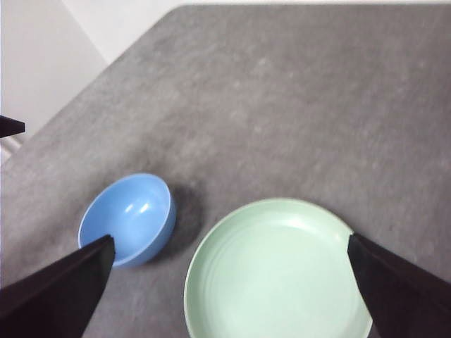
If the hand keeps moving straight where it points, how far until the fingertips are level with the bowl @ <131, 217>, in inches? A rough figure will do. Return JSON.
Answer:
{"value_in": 12}
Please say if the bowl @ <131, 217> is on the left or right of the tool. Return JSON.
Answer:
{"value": "left"}
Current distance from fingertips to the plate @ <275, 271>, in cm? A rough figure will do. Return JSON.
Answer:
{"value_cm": 26}
